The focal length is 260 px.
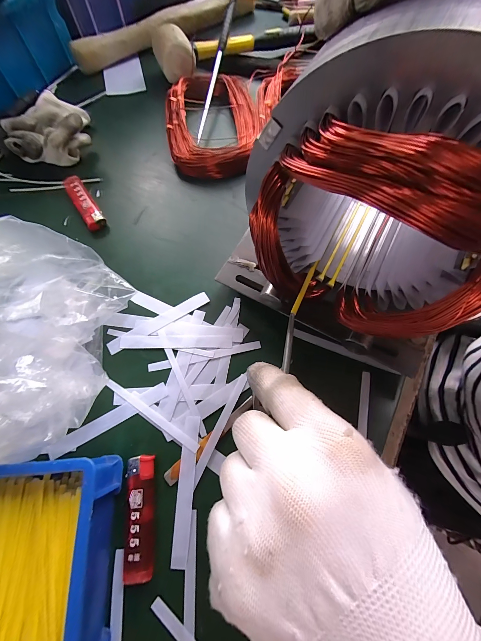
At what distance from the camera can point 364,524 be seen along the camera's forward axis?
0.269ft

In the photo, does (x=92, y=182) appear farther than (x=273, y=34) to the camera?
No

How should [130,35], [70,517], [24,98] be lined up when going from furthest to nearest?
[130,35], [24,98], [70,517]

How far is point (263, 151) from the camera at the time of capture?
5.62 inches

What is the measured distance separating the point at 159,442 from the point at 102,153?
37.7 cm

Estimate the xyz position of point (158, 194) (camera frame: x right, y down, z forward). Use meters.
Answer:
(-0.105, -0.156, 0.335)

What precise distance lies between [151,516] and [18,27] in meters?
0.589

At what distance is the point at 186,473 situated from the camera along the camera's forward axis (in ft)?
0.671

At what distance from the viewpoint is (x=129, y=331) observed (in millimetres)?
256

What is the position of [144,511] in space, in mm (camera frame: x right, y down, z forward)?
(-75, 149, 190)

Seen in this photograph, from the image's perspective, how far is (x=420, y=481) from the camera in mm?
346

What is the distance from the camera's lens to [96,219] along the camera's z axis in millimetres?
296

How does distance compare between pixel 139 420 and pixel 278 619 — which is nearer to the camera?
pixel 278 619

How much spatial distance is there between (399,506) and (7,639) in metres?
0.255

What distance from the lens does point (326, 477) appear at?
8.6 centimetres

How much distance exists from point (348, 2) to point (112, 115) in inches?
15.43

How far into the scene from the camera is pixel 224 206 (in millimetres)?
327

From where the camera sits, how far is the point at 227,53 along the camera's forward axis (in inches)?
16.33

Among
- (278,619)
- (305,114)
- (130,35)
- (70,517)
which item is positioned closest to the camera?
(278,619)

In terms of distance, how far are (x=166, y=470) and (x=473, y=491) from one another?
0.367 m

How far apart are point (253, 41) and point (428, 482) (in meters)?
0.685

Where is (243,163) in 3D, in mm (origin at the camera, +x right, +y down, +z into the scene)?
(2, -192, 335)

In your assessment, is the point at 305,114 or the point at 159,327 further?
the point at 159,327
